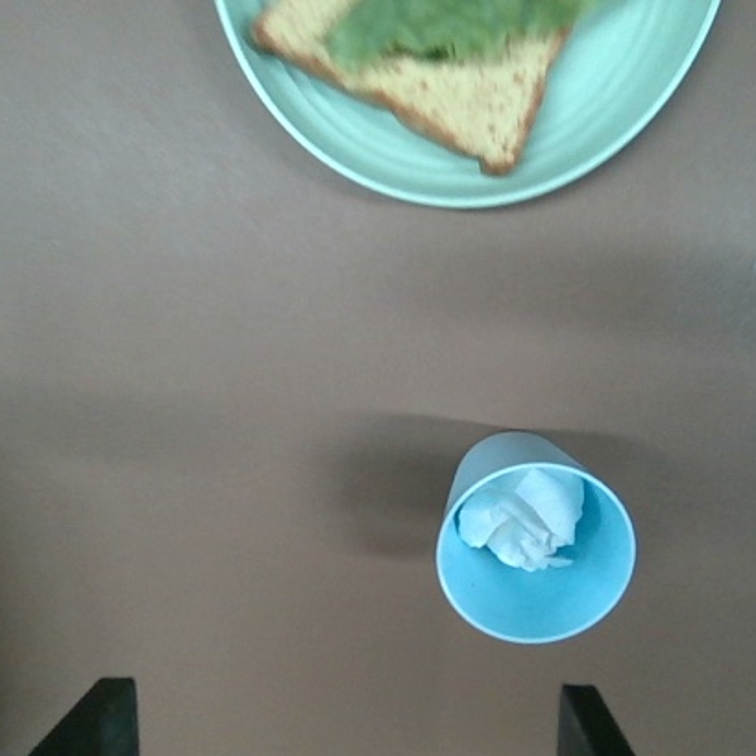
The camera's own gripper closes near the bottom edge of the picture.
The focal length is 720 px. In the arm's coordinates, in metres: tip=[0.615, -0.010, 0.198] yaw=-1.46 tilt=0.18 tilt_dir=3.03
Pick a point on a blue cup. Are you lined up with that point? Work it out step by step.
Blue cup: at (549, 605)
Going straight down, the gripper lands at: (389, 473)
Offset right in the image ≈ 0.071 m
Offset up in the image ≈ -0.042 m
Image right, in the arm's axes = (cos(yaw), sin(yaw)) = (cos(-1.46), sin(-1.46)) = (0.111, -0.994)
Image up, in the arm's axes = (-sin(yaw), cos(yaw)) = (0.994, 0.111)
Move = offset right × image right + offset up × image up = 0.071 × (0.111, -0.994) + (-0.042) × (0.994, 0.111) = (-0.034, -0.075) m
New position = tip + move = (0.615, -0.010) + (-0.034, -0.075) = (0.581, -0.085) m
Distance to move = √((-0.034)² + (-0.075)²) = 0.082 m
Lined up (within 0.02 m)? 0.082 ≥ 0.02, so no
